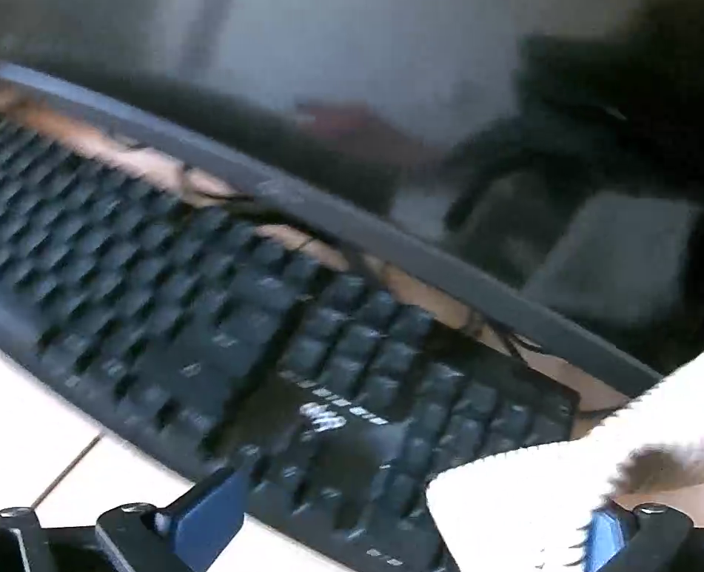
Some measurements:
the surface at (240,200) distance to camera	0.278 m
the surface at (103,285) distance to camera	0.229 m
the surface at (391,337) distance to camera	0.248 m
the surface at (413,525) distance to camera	0.199 m
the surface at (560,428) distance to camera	0.238 m
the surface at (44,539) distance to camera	0.079 m
